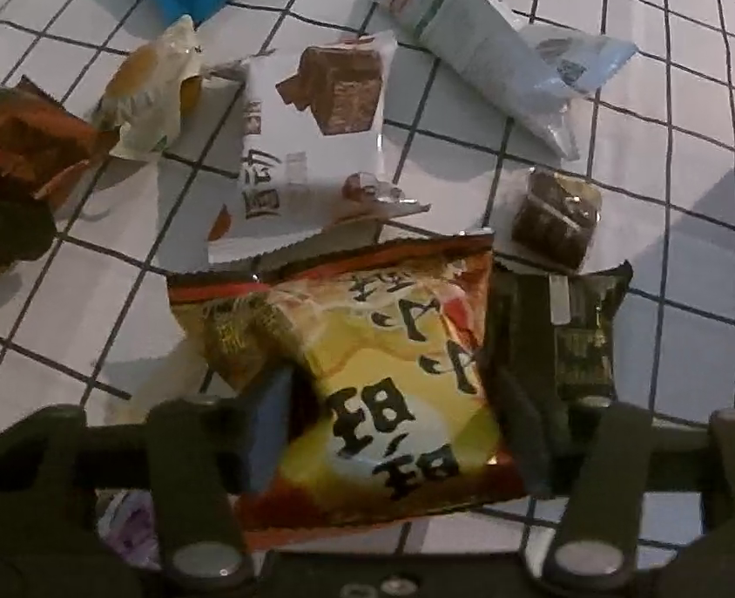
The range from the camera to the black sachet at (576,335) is 21 centimeters.
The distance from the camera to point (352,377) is 14 centimeters.
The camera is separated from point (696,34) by 32 centimeters.
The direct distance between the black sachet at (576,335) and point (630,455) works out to 13 centimeters.
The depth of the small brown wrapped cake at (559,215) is 23 centimeters.
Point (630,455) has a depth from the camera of 8 centimeters.
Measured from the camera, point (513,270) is 23 centimeters away.
